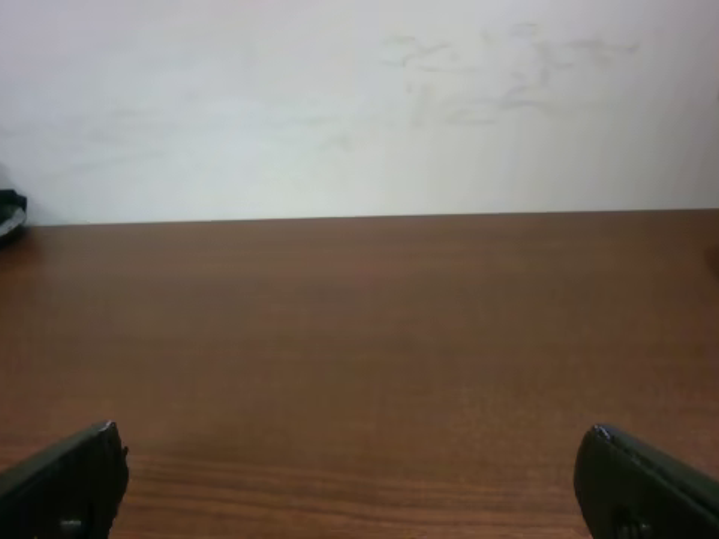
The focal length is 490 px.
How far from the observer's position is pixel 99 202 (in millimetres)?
667

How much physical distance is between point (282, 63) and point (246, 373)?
14.60 inches

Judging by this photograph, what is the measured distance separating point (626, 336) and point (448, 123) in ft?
1.037

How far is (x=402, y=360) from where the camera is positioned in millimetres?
386

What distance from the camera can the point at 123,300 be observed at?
0.494 m

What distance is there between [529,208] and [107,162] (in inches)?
21.93

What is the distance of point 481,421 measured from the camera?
32.5 cm

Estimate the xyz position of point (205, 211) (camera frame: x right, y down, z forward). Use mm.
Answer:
(-210, -79, 661)

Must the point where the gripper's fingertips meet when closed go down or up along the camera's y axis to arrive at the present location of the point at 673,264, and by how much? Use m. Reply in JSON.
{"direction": "up", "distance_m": 0.040}

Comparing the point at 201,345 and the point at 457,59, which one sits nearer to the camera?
the point at 201,345

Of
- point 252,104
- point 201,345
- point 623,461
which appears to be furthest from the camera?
point 252,104

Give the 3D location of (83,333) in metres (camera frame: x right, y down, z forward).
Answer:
(-0.257, 0.059, 0.446)

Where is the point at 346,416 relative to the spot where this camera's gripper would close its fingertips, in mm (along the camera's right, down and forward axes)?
(-7, 67, 241)

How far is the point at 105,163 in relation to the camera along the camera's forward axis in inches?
25.13

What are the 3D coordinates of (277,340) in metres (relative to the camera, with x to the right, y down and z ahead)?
(-0.070, 0.061, 0.419)

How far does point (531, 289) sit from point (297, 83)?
1.163ft

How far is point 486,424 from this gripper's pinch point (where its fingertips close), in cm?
25.2

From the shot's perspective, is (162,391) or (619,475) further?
(162,391)

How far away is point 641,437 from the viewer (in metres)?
0.305

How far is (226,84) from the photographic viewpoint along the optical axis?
58.0 centimetres

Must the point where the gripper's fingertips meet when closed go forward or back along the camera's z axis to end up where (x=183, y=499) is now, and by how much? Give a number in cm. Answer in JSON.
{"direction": "forward", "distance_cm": 19.1}

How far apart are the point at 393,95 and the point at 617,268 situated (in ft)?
1.021

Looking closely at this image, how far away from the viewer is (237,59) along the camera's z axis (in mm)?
565

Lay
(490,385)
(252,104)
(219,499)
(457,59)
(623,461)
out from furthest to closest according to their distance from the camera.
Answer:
1. (252,104)
2. (457,59)
3. (490,385)
4. (219,499)
5. (623,461)

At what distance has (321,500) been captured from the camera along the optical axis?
280 millimetres

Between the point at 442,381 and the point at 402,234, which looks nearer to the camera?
the point at 442,381

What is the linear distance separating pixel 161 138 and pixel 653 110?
596 mm
